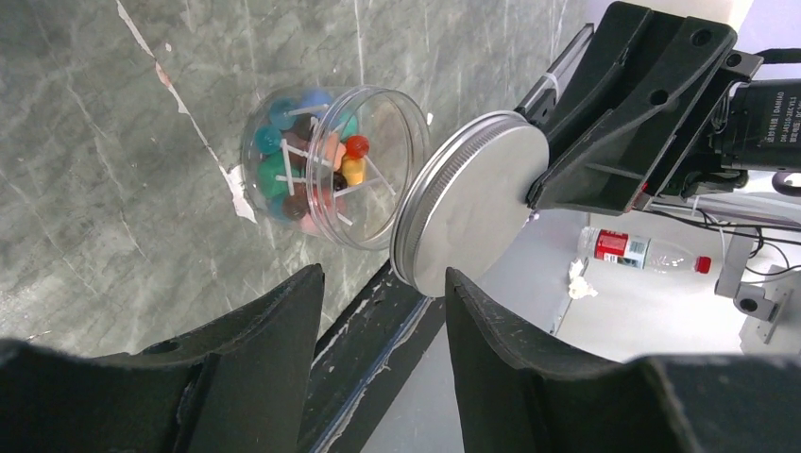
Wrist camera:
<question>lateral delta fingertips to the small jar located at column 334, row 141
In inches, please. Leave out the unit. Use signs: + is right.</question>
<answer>-1.1</answer>
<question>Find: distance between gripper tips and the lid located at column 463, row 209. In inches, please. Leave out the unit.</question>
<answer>1.5</answer>
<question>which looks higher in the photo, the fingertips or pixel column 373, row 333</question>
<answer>the fingertips</answer>
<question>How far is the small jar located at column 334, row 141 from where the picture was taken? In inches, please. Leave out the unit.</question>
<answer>8.4</answer>
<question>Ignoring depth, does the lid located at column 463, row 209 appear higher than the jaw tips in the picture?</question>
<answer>yes</answer>
